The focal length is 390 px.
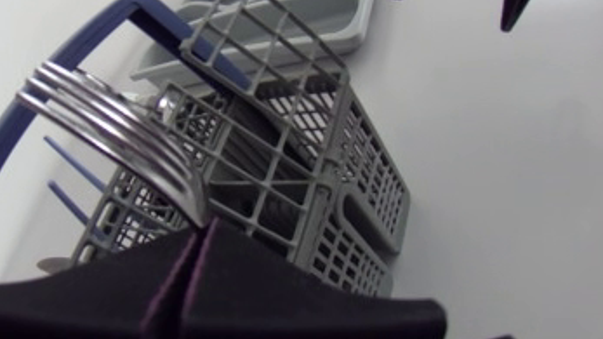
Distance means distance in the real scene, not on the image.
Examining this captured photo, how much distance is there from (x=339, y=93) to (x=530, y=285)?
15.7 centimetres

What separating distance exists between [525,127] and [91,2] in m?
0.820

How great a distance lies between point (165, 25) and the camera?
17.6cm

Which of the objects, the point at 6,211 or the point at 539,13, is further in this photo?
the point at 6,211

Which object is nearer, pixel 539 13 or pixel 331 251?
pixel 331 251

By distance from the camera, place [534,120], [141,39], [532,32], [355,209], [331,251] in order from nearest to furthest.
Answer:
1. [331,251]
2. [355,209]
3. [534,120]
4. [532,32]
5. [141,39]

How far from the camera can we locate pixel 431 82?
312mm

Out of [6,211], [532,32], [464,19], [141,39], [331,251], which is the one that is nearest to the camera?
[331,251]

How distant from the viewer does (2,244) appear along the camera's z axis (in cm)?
54.5

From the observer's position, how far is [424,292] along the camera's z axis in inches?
8.96

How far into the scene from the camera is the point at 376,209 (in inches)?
8.72

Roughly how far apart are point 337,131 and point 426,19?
0.235 meters

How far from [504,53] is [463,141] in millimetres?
91

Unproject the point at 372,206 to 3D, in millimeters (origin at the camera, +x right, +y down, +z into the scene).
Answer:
(40, 20, 217)

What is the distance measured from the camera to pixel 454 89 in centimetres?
29.6

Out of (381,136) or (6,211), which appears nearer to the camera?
(381,136)

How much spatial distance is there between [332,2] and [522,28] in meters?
0.211

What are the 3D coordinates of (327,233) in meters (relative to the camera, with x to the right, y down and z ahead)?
(0.012, 0.028, 0.172)

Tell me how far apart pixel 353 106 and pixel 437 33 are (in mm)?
189

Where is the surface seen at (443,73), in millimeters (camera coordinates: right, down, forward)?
(122, -76, 310)

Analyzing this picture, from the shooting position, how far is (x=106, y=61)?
2.415ft

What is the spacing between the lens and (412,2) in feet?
1.240

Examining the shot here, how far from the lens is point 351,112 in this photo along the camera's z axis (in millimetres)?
203
